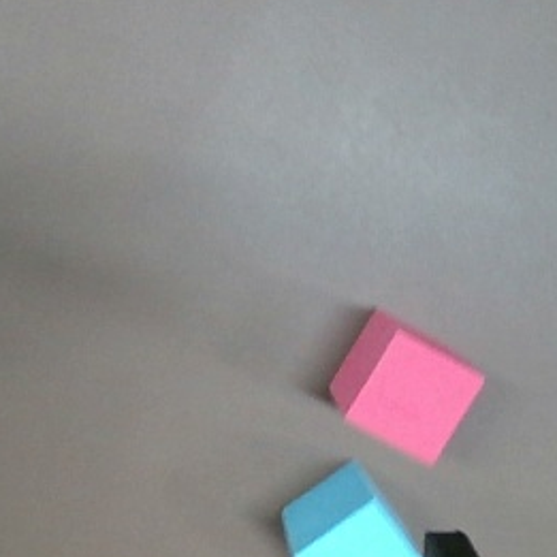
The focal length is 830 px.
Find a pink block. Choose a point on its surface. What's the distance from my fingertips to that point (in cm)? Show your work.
Where the fingertips would meet: at (183, 547), depth ≈ 16.4 cm
Pink block: at (406, 391), depth ≈ 46.1 cm
Ahead = object depth - fingertip depth = 46.1 - 16.4 = 29.7 cm
Right of the fingertips ≈ 10.5 cm
Down from the fingertips ≈ 2.1 cm
Straight-line distance = sqrt(ahead^2 + right^2 + down^2) = sqrt(29.7^2 + 10.5^2 + 2.1^2) = 31.6 cm
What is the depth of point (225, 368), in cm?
51.6
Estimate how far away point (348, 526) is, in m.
0.467
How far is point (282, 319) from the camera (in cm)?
51.4
